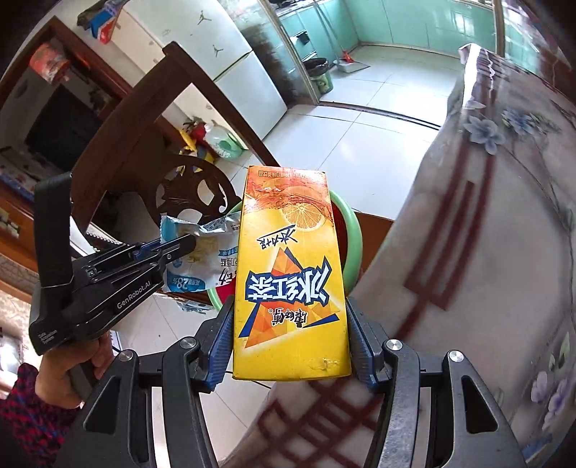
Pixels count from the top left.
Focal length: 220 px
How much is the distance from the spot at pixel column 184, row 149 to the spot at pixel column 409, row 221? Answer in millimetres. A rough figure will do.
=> 1853 mm or so.
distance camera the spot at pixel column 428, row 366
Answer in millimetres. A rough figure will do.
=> It's roughly 63 mm from the lens.
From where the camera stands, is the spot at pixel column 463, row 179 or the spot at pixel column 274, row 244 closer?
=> The spot at pixel column 274, row 244, by the look of it.
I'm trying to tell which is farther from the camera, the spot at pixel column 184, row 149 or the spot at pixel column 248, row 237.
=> the spot at pixel column 184, row 149
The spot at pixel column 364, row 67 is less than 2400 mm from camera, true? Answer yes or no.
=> Yes
